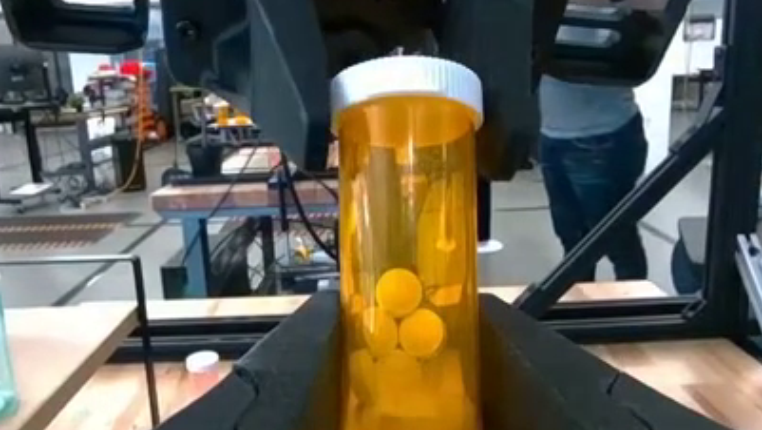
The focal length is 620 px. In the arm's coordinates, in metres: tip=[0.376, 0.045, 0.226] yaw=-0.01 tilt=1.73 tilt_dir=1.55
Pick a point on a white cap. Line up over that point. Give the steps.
White cap: pixel (420, 77)
Going straight down, the gripper lands at: (416, 323)
Gap right in the image ≈ 0.002 m
Gap up in the image ≈ -0.005 m (measured parallel to the ground, though from here the point appears above the landing spot)
Image right, in the arm's axes = (cos(yaw), sin(yaw)) = (cos(-0.01), sin(-0.01)) = (1.000, -0.010)
Image up, in the arm's axes = (-sin(yaw), cos(yaw)) = (0.010, 1.000)
Move = gap right · image right + gap up · image up = 0.002 · (1.000, -0.010) + (-0.005) · (0.010, 1.000) = (0.002, -0.005) m
New position = tip + move = (0.376, 0.045) + (0.002, -0.005) = (0.378, 0.040) m
Distance to move = √(0.002² + (-0.005)²) = 0.005 m
Lined up before the move (within 0.02 m)? 0.005 < 0.02, so yes
